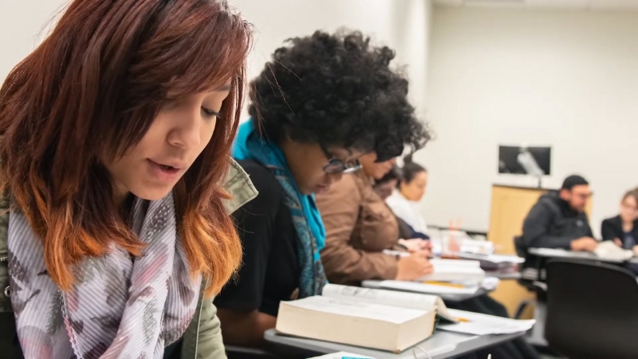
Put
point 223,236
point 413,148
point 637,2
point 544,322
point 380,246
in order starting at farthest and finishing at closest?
point 637,2 → point 544,322 → point 380,246 → point 413,148 → point 223,236

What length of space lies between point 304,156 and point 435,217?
5.99 meters

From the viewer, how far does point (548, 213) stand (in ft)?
17.2

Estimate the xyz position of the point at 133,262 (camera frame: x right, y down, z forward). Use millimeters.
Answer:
(-299, 134, 1041)

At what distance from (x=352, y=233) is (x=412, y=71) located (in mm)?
3797

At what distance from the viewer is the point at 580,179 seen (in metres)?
5.34

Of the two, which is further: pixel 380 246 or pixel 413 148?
pixel 380 246

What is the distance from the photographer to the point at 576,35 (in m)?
7.45

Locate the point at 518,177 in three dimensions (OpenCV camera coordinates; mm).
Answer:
(2266, -23, 7328)

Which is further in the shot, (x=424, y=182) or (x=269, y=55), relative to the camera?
(x=424, y=182)

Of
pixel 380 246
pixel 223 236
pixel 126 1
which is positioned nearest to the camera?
pixel 126 1

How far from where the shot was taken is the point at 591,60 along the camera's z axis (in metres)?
7.41

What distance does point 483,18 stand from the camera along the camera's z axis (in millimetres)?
7641

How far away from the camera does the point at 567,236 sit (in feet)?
17.4

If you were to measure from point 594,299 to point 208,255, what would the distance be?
7.82 ft

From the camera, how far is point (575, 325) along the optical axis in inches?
123

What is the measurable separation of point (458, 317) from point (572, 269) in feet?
5.20

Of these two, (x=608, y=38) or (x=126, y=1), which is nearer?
(x=126, y=1)

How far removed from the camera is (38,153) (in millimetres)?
910

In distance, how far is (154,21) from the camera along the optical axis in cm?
89

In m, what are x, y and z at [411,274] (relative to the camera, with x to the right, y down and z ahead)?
(0.34, 0.35, 2.35)

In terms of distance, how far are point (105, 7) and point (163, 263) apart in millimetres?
412

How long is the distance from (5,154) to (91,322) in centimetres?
28
